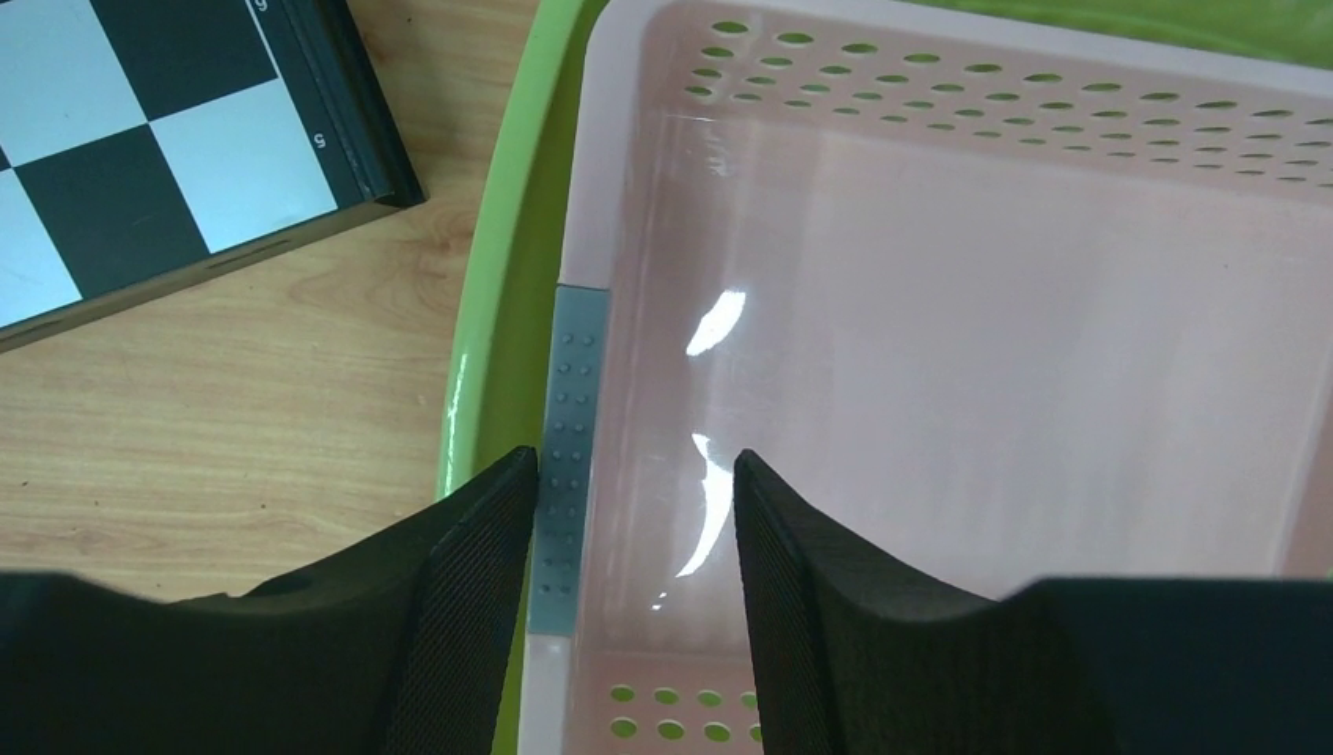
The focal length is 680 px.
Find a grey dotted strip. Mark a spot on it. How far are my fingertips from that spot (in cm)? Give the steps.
Where the fingertips would meet: pixel (633, 462), depth ≈ 14.9 cm
Grey dotted strip: pixel (580, 302), depth ≈ 14.0 cm
Ahead = object depth − fingertip depth = 14.0 − 14.9 = -0.9 cm
Right of the fingertips ≈ -1.0 cm
Down from the fingertips ≈ -3.4 cm
Straight-line distance = √(ahead² + right² + down²) = √((-0.9)² + (-1.0)² + (-3.4)²) = 3.7 cm
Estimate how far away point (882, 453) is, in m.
0.24
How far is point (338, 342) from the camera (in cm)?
22.2
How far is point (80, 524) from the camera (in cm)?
22.5
